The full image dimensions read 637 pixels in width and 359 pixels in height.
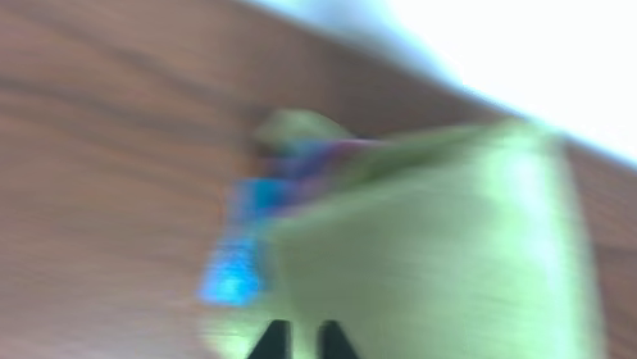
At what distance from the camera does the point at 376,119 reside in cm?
33.6

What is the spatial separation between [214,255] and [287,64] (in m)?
0.16

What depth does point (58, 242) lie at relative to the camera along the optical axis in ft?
0.84

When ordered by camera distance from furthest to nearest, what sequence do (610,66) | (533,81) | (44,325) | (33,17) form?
(533,81) > (610,66) > (33,17) > (44,325)

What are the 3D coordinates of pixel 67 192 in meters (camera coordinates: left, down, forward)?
(0.165, 0.009, 0.265)

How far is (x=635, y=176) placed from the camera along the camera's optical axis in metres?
0.39

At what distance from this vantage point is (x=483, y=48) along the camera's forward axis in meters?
0.35

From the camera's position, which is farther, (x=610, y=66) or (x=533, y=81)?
(x=533, y=81)

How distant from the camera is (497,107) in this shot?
1.224 ft

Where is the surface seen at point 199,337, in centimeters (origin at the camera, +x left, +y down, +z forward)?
(7.8, 10.3, 26.5)

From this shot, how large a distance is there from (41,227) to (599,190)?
1.452ft

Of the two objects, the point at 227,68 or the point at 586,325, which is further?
the point at 586,325

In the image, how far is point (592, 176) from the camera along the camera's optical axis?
37.8 centimetres

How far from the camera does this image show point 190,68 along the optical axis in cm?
30.6

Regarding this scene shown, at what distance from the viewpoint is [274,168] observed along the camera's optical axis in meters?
0.30

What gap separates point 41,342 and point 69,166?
11.2 cm

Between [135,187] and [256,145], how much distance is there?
0.293ft

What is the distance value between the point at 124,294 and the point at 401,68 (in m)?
0.27

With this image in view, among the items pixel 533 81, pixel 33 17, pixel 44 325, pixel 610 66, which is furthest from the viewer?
pixel 533 81

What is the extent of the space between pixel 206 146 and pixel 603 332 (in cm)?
34.9

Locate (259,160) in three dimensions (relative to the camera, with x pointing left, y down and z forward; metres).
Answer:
(0.043, -0.013, 0.303)

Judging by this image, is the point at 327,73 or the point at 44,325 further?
the point at 327,73

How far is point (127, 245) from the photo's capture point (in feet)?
0.88
